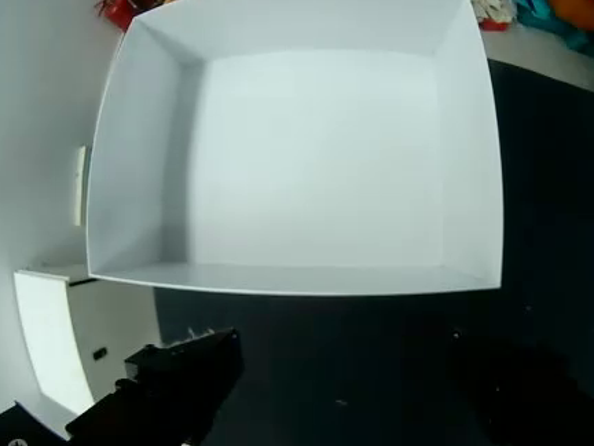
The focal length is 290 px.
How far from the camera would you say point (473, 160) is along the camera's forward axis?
0.759 feet

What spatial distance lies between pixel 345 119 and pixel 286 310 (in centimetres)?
24.6

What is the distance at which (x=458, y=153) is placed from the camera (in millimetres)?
266

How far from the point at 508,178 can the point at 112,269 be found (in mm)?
500

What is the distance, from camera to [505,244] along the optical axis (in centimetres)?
30.6

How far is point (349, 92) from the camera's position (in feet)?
1.118

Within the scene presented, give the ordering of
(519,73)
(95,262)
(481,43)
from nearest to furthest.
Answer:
(481,43), (95,262), (519,73)

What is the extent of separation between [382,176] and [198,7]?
305 mm

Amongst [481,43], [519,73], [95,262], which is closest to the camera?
[481,43]

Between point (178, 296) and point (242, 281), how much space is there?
17.9 cm

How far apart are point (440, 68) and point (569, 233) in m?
0.308

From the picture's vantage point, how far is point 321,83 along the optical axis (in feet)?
1.137

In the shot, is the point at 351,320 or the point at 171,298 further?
the point at 171,298

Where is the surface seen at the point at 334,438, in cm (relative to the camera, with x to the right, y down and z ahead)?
(4.2, 31.0, 33.4)

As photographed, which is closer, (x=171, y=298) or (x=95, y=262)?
(x=95, y=262)

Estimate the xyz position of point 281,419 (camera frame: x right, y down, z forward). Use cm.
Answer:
(-3.3, 27.6, 34.7)

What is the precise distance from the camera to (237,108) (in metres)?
0.363

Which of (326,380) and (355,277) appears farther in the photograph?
(326,380)

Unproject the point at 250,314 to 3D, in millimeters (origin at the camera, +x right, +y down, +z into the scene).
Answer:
(-61, 115, 354)

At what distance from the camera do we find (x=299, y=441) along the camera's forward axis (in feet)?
1.123

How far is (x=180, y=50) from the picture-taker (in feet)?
1.114

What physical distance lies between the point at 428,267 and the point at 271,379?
0.250 meters

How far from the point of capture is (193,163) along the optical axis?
371mm
